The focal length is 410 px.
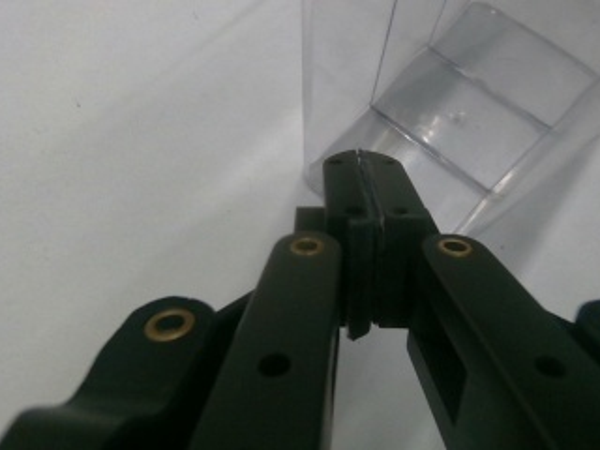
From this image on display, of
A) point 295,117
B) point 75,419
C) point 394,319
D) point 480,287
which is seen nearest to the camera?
point 75,419

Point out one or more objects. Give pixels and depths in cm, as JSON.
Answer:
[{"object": "box", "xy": [495, 104], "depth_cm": 15.7}]

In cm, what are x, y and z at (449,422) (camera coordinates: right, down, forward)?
(2.6, 3.5, 6.9)

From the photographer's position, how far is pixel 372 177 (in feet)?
0.35

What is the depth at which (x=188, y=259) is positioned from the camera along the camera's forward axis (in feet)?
0.45

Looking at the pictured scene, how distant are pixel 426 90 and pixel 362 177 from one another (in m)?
0.08

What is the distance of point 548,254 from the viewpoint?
0.13 meters

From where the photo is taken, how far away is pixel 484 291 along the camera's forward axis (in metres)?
0.07

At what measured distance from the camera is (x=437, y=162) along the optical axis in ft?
0.49

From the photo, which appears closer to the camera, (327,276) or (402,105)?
(327,276)

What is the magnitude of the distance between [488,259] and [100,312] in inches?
4.47

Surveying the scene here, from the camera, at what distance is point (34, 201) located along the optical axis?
0.14 metres

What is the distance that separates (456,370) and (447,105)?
0.12 metres

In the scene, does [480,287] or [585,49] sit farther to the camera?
[585,49]

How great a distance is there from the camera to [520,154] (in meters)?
0.15

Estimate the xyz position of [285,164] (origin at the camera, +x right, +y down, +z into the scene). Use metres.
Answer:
(-0.005, -0.022, 0.149)

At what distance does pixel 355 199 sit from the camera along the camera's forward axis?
0.10 m
